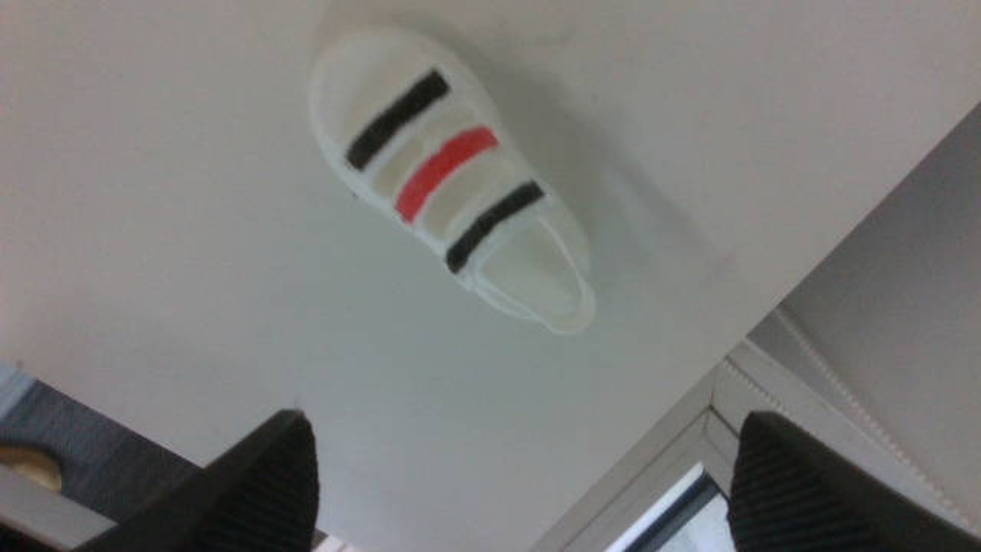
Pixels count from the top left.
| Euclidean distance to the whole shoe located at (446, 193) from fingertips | 11.9 cm |
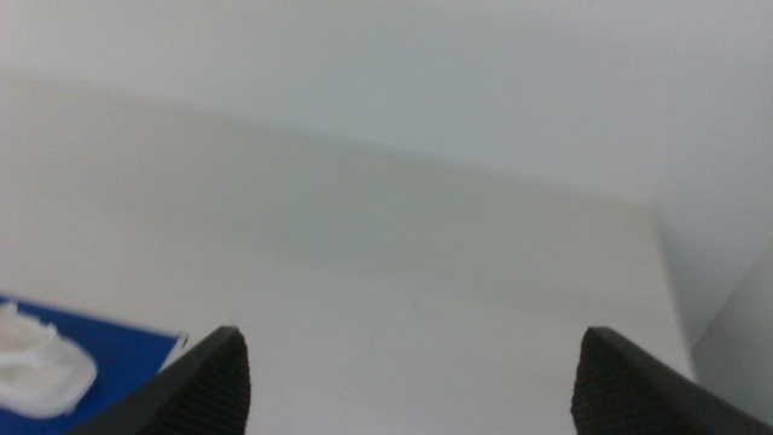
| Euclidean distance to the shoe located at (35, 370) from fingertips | 32.9 cm |
